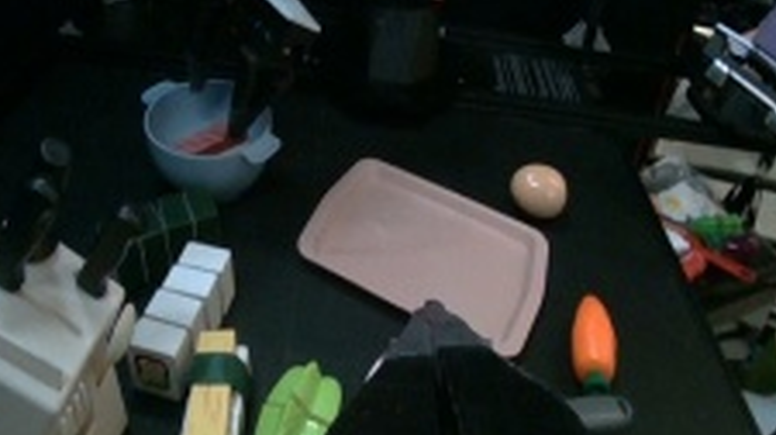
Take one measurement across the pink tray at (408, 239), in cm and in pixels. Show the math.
Real size ≈ 23.0 cm
Edge pixels: (320, 201), (540, 301)
Size in pixels = √((540 − 320)² + (301 − 201)²) = 242 px
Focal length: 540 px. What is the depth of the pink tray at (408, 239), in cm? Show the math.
Depth = focal length × real size ÷ size in pixels = 540 × 23.0 ÷ 242 = 51.3 cm
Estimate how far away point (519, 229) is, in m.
0.559
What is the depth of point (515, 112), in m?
0.735
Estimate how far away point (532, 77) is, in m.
0.803
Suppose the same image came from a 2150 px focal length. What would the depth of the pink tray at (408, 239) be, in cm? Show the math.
Depth = focal length × real size ÷ size in pixels = 2150 × 23.0 ÷ 242 = 204.3 cm
